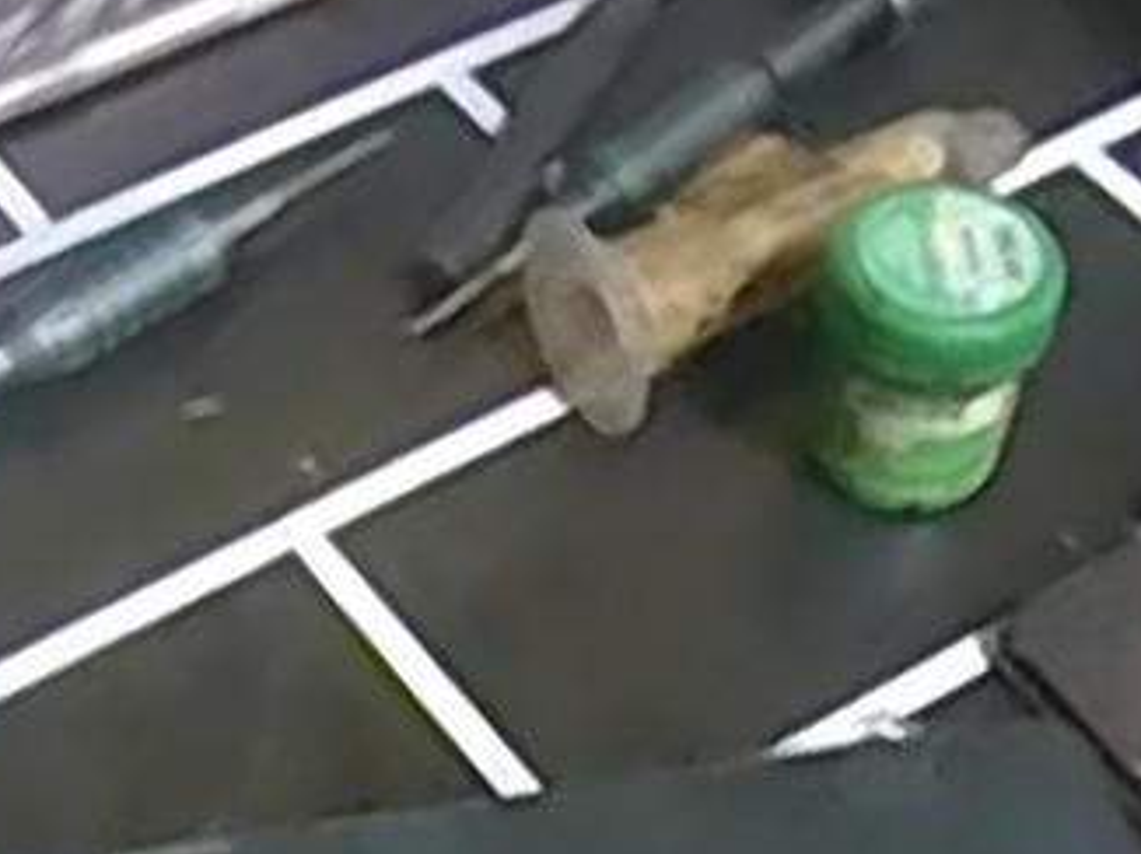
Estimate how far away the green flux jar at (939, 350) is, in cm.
40.1
